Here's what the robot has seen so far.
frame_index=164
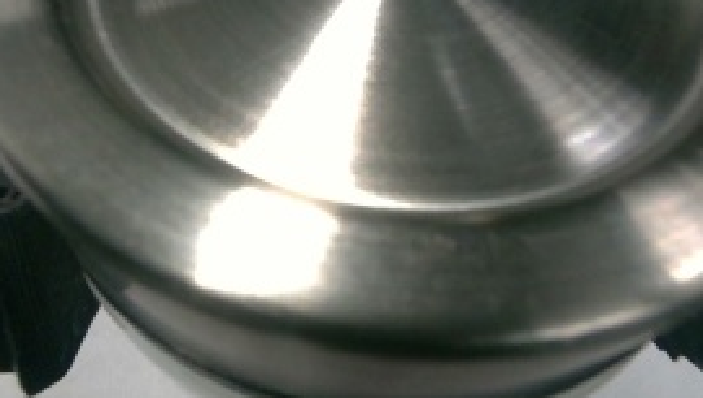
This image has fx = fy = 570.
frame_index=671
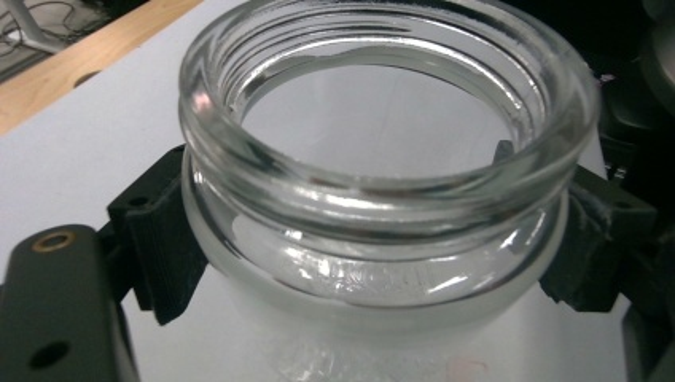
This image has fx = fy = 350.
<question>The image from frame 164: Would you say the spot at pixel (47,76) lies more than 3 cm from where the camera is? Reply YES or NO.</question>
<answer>YES</answer>
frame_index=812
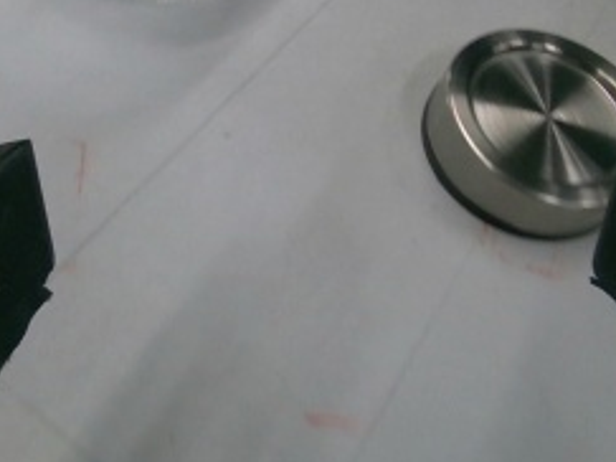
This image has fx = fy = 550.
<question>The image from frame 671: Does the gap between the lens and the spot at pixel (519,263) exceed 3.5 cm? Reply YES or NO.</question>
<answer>YES</answer>
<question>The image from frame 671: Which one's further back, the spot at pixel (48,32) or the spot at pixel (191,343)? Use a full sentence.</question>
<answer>Between the spot at pixel (48,32) and the spot at pixel (191,343), the object deeper in the scene is the spot at pixel (48,32).</answer>
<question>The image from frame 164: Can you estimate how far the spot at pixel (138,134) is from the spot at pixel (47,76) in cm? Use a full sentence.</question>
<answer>The straight-line distance between the spot at pixel (47,76) and the spot at pixel (138,134) is 1.3 cm.</answer>
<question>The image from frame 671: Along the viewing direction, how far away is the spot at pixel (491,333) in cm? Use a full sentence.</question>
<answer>The distance from the camera to the spot at pixel (491,333) is 21.4 cm.</answer>
